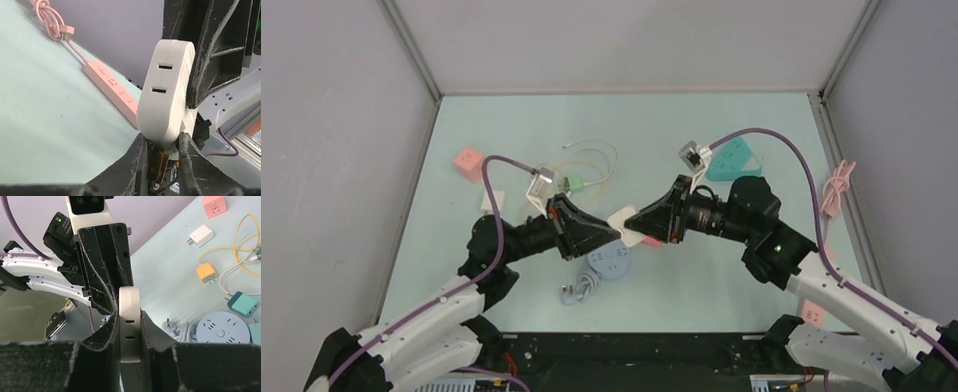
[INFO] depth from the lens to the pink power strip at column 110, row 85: 0.640 m
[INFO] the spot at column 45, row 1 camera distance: 0.687 m
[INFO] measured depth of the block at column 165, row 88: 0.129 m
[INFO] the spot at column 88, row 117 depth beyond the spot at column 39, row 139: 0.107 m
